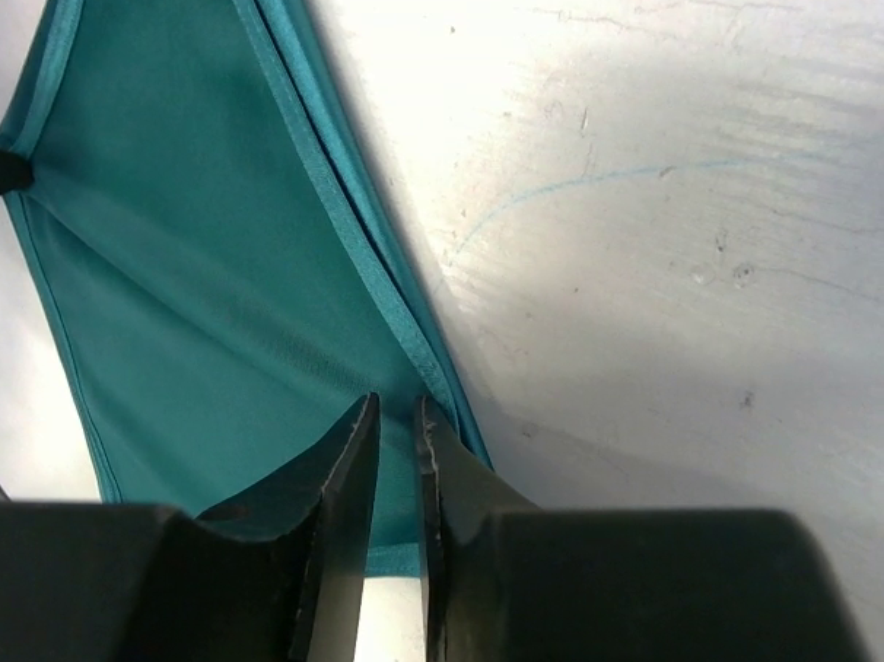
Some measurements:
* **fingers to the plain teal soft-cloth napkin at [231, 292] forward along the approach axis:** 57 mm
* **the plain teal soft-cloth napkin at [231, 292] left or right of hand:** left
